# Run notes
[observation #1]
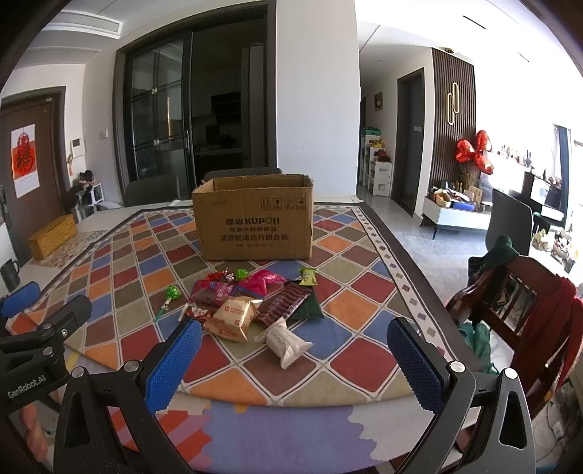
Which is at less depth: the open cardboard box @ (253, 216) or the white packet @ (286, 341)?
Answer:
the white packet
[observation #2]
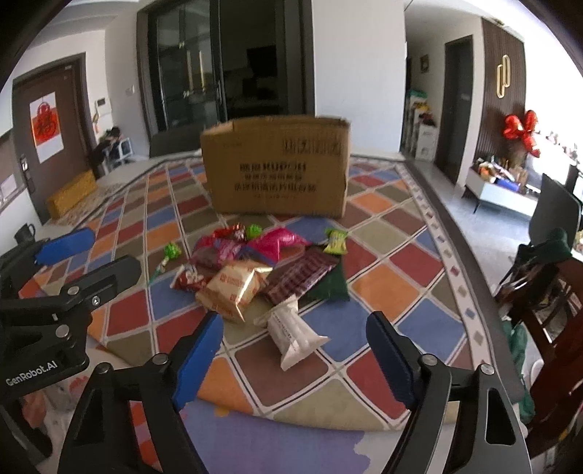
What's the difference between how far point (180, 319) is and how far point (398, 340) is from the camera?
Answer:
approx. 143 mm
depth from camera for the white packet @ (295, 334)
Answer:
approx. 186 mm
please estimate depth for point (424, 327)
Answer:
approx. 204 mm
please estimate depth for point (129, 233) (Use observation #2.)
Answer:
approx. 371 mm
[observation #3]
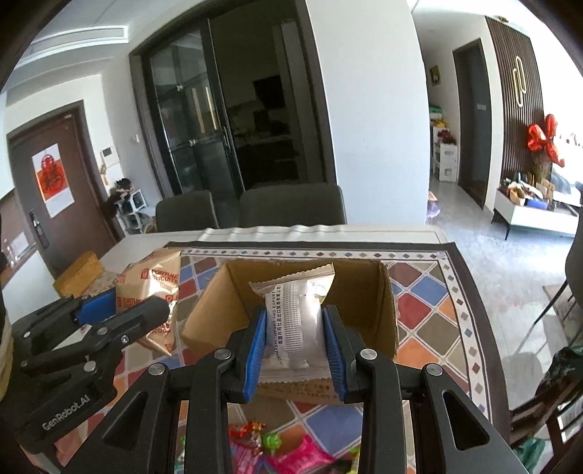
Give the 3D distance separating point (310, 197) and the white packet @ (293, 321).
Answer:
approx. 632 mm
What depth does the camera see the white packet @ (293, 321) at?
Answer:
approx. 108 mm
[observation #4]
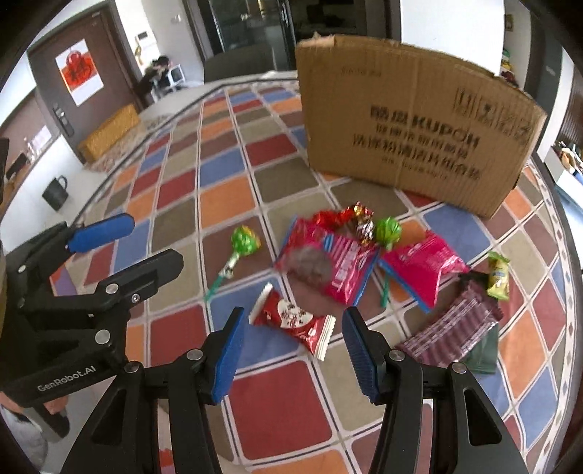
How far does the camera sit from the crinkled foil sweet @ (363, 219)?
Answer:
approx. 190 mm
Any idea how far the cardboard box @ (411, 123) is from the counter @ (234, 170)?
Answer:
approx. 227 mm
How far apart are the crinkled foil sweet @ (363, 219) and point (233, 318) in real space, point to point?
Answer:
approx. 138 mm
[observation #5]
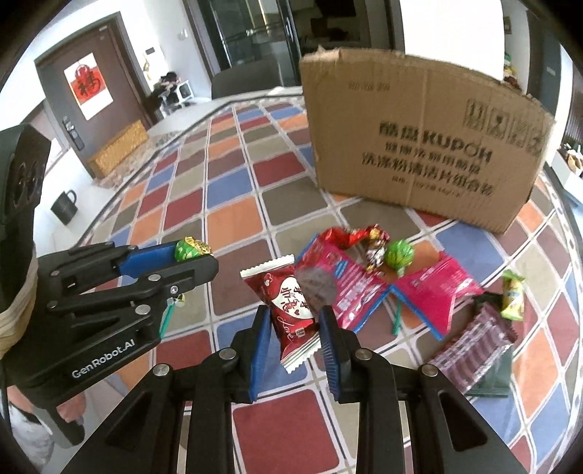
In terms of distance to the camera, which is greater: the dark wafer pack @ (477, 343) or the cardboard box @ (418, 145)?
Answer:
the cardboard box
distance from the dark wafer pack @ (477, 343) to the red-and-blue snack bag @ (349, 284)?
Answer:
approx. 115 mm
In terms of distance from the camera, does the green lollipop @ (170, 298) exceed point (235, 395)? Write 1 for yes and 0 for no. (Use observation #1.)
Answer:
1
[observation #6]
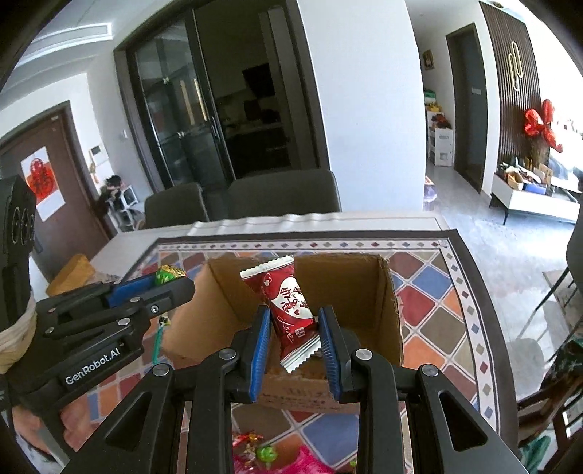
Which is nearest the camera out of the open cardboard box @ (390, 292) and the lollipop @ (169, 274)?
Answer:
the lollipop
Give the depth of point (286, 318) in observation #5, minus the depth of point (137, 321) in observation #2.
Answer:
-106 mm
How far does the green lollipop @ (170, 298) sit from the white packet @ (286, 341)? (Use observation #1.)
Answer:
approx. 221 mm
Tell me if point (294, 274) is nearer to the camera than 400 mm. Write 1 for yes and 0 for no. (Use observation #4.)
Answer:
1
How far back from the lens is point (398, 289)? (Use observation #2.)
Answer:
approx. 248 mm
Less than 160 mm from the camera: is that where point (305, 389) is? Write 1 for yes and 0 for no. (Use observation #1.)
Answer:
0
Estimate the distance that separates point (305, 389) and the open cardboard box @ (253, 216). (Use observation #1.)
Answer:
approx. 304 mm
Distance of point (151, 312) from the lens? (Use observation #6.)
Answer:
approx. 106 mm
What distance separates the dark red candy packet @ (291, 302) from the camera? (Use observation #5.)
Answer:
approx. 118 mm
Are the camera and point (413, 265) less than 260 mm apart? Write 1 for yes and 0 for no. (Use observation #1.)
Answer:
0
